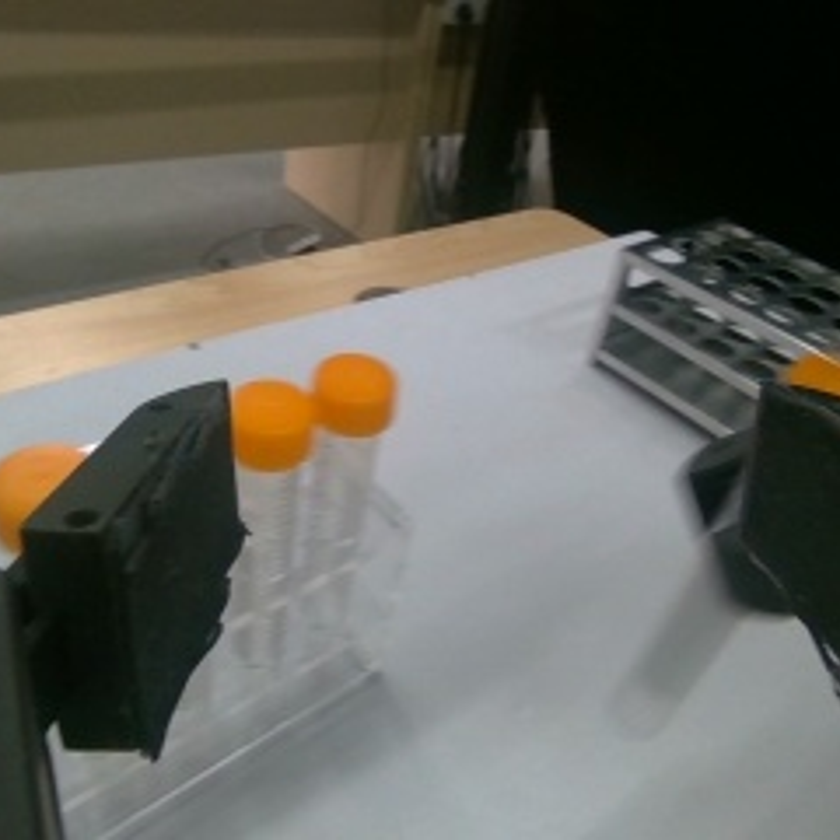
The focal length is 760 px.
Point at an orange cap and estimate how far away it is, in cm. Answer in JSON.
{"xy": [355, 376], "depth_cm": 18.4}
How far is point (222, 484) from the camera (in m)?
0.09
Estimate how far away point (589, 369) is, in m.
0.44
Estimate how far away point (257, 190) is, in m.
2.36
